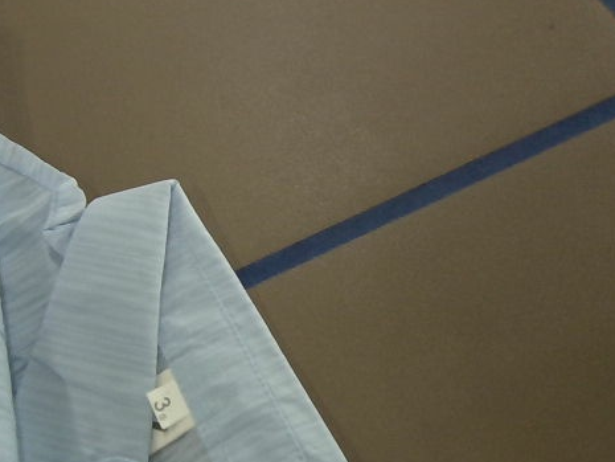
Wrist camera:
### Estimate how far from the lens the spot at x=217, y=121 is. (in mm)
292

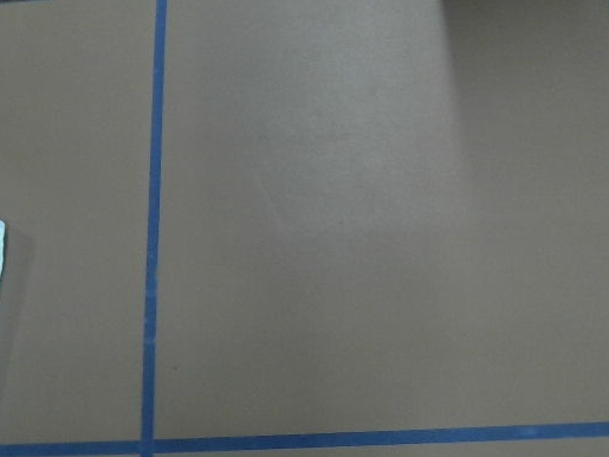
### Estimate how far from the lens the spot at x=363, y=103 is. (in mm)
469

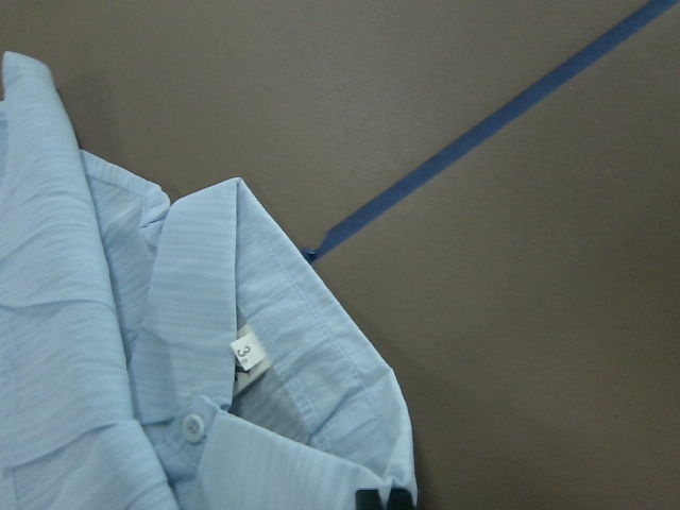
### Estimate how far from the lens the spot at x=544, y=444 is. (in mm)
191

